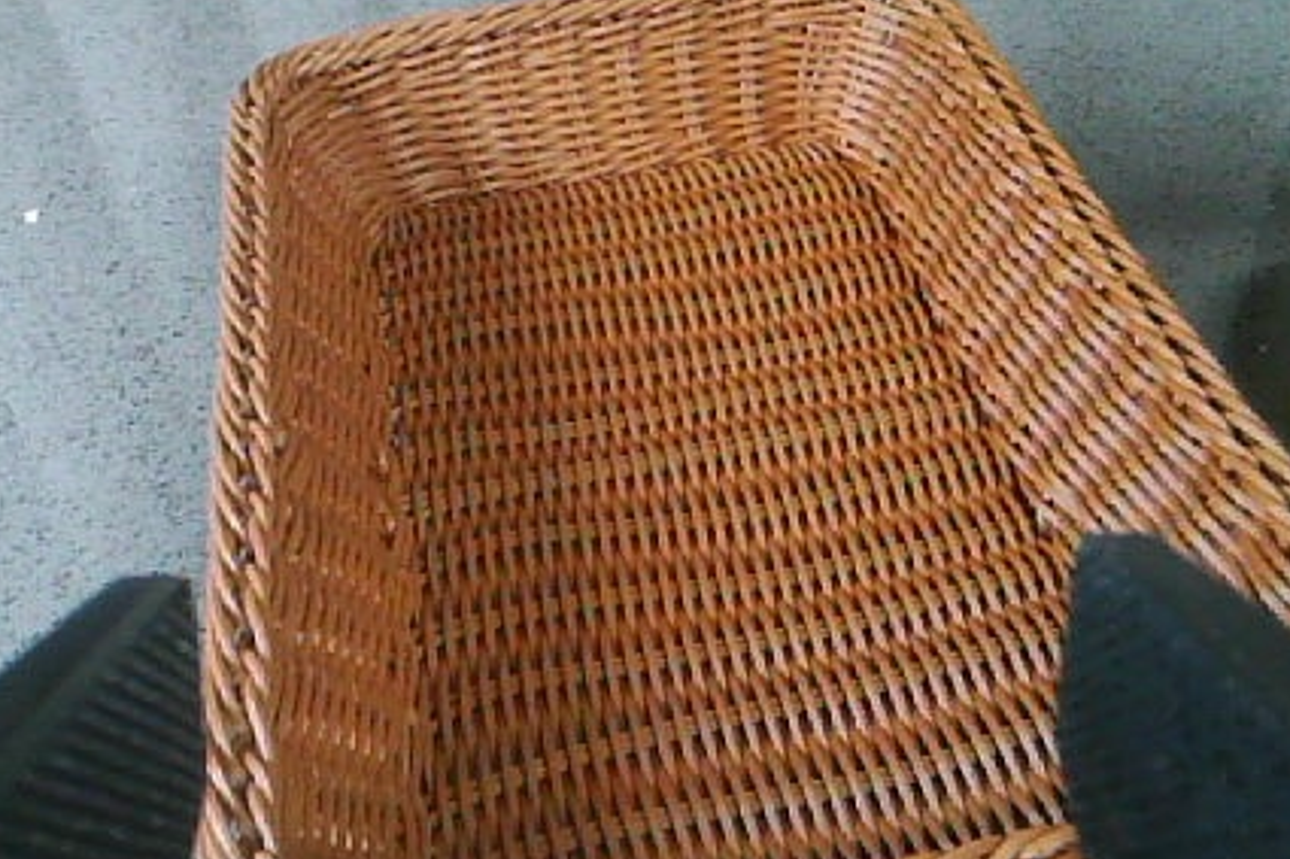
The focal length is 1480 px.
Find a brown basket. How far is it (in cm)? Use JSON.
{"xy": [699, 353], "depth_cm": 45.6}
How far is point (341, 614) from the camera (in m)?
0.353
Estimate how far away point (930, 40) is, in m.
0.496
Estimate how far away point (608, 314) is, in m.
0.471
